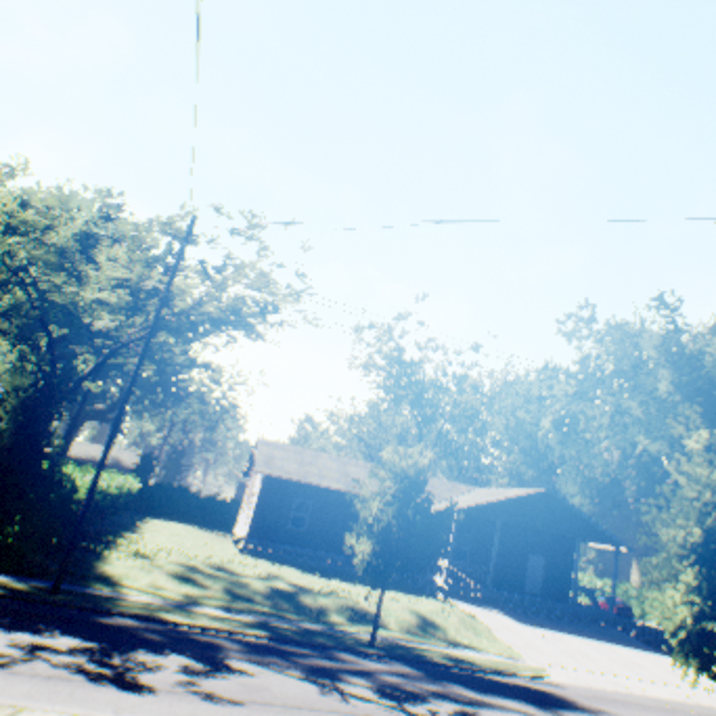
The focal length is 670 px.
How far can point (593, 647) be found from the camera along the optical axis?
31.4 metres

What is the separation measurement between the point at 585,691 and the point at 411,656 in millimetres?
5675

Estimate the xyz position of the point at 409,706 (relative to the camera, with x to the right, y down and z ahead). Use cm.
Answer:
(134, 766, 1640)

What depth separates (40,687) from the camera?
519 inches

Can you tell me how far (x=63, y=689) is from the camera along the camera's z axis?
13.3 m

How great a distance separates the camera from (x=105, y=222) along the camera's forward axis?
7621 centimetres

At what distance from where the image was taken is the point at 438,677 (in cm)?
2043

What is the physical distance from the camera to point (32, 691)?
42.2 ft

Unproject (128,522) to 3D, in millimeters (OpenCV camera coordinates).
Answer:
(-13442, 9517, 45301)

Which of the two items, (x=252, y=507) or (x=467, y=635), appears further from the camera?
(x=252, y=507)

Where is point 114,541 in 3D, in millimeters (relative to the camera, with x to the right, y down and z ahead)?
(-10114, 7520, 32219)

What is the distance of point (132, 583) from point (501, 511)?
63.8ft

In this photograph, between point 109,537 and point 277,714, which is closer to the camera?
point 277,714

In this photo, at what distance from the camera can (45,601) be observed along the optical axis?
809 inches

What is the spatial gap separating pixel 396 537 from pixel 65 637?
998cm

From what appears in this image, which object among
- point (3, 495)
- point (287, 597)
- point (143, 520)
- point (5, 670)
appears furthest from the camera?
point (143, 520)

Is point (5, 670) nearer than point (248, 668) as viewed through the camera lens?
Yes

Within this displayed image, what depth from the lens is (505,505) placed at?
38.0 m

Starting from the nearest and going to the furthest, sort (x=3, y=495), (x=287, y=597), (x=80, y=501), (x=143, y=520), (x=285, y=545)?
(x=3, y=495) < (x=287, y=597) < (x=80, y=501) < (x=285, y=545) < (x=143, y=520)

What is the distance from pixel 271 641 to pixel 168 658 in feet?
15.8

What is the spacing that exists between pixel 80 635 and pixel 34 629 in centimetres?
98

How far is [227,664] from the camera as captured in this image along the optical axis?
1734cm

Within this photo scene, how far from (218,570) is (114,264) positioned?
13.3 m
